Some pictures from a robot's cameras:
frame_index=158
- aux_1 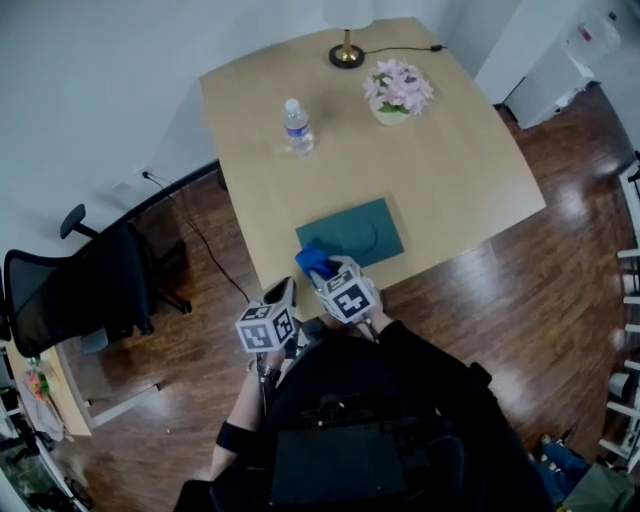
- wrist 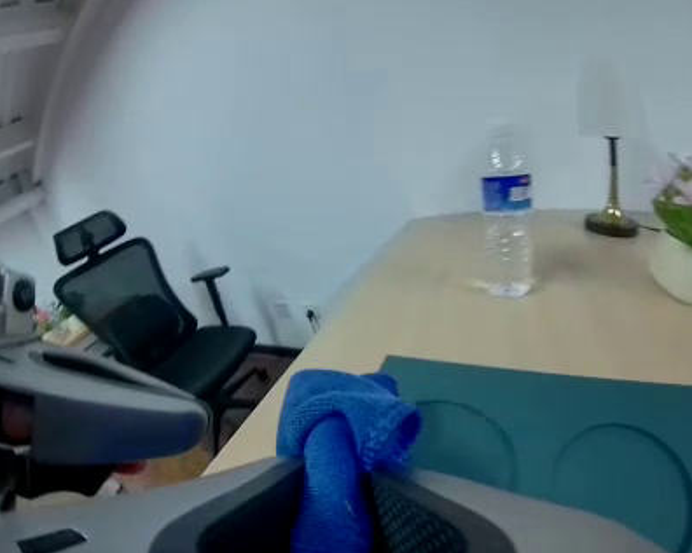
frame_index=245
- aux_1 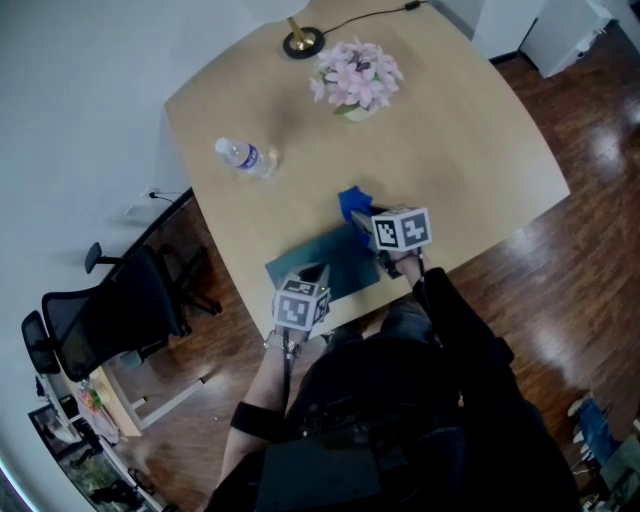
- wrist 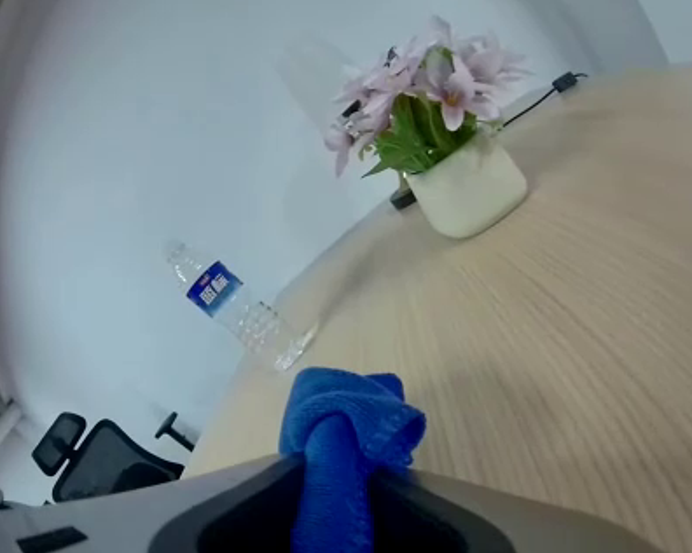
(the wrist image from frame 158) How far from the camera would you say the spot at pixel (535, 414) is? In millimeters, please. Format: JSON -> {"result_mm": 111}
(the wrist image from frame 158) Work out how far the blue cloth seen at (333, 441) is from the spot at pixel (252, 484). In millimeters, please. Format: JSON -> {"result_mm": 33}
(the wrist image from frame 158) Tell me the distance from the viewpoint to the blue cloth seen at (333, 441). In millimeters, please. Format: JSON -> {"result_mm": 84}
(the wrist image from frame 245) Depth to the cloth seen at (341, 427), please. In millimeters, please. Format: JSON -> {"result_mm": 87}
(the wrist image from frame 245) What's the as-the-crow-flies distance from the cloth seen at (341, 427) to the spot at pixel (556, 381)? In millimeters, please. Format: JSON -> {"result_mm": 101}
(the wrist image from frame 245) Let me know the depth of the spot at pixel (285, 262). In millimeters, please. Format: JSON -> {"result_mm": 894}
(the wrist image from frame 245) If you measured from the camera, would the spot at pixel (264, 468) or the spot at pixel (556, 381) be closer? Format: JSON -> {"result": "spot at pixel (264, 468)"}
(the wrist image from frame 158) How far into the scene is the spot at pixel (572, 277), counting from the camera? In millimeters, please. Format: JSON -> {"result_mm": 343}
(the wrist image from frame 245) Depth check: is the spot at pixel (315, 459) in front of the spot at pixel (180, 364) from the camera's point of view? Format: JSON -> {"result": true}
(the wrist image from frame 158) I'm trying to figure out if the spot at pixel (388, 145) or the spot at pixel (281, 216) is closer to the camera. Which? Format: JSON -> {"result": "spot at pixel (388, 145)"}
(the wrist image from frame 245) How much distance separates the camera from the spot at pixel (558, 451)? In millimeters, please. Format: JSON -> {"result_mm": 73}
